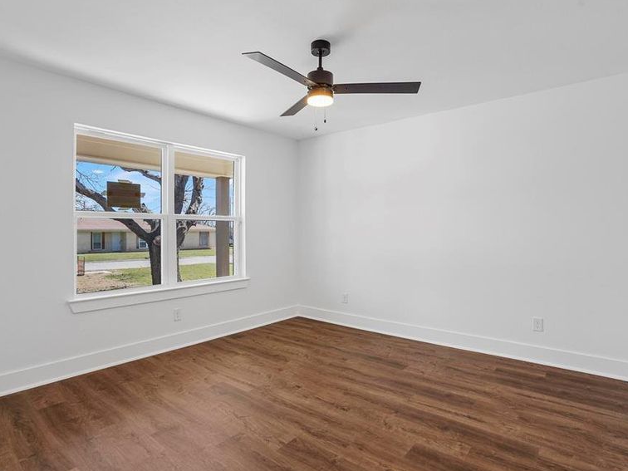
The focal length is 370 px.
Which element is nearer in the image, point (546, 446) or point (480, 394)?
point (546, 446)

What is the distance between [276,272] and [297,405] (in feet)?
8.71

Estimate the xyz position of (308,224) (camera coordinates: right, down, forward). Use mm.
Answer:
(-74, -161, 5340)

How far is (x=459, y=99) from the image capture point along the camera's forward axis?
11.9ft

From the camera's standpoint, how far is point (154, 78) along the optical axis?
321 centimetres

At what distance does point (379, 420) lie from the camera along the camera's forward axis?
242cm

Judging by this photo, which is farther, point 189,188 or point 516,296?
point 189,188

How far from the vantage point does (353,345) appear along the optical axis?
4.04 meters

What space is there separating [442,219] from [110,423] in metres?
3.49

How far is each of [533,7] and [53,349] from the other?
4302mm

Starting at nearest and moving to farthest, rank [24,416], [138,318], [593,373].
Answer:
[24,416]
[593,373]
[138,318]

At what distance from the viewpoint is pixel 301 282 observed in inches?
214

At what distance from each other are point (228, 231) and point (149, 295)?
1304 mm

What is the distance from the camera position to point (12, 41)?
2.60 m

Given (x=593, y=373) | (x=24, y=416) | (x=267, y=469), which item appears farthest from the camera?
(x=593, y=373)

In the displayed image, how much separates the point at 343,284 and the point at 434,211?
1582 mm

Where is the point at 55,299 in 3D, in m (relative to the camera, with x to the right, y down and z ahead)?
(-2.19, 0.54, 3.15)

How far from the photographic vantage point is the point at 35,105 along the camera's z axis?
303cm

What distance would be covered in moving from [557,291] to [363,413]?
7.14 ft

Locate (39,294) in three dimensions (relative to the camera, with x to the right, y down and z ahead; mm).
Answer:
(-2262, 484, 3063)

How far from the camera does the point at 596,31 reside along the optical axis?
7.81 feet

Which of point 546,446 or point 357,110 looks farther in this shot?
point 357,110

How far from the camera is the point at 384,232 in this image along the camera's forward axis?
4.53 m
